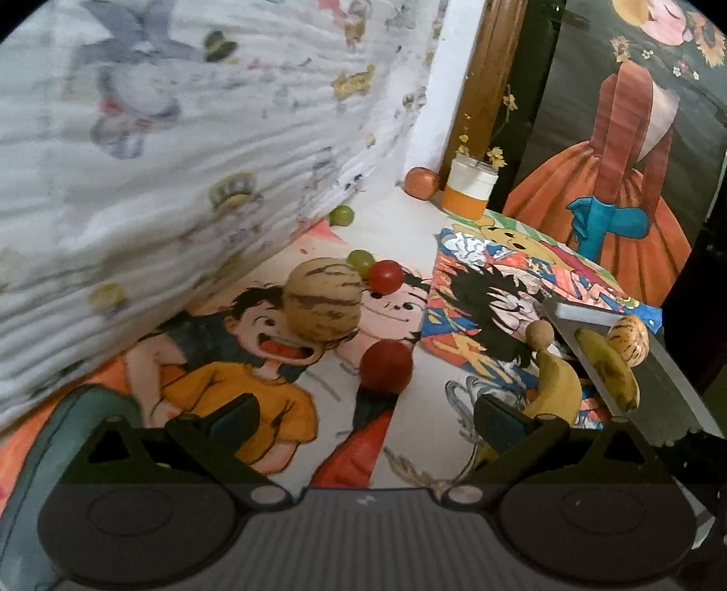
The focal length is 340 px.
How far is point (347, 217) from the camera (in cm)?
37.4
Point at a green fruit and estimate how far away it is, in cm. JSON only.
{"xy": [364, 257], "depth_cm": 28.4}
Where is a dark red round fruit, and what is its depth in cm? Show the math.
Position in the image: (387, 364)
Endpoints: (386, 339), (386, 394)
Apparent span = 394 - 339 = 55 px
True span ≈ 3.0 cm
Distance from the camera = focal length · true span / apparent span = 340 · 3.0 / 55 = 18.5 cm
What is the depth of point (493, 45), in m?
0.448
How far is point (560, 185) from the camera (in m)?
0.713
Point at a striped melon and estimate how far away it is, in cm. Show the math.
Position in the image: (321, 292)
Endpoints: (317, 341), (327, 257)
Apparent span = √((327 - 317)² + (341 - 257)²) = 85 px
True span ≈ 5.0 cm
Distance from the camera = focal length · true span / apparent span = 340 · 5.0 / 85 = 20.0 cm
